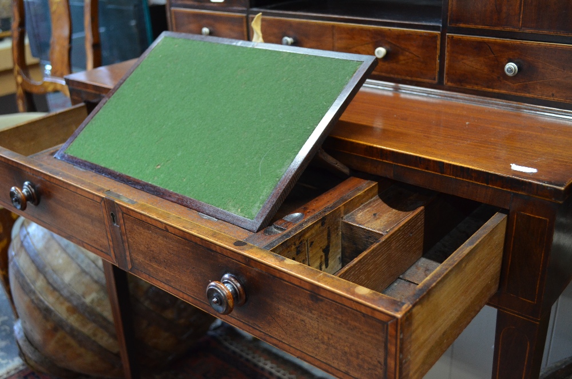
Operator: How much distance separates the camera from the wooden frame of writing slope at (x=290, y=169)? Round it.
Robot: 1.23 meters.
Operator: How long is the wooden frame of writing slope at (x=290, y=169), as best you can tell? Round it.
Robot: 0.45 meters.
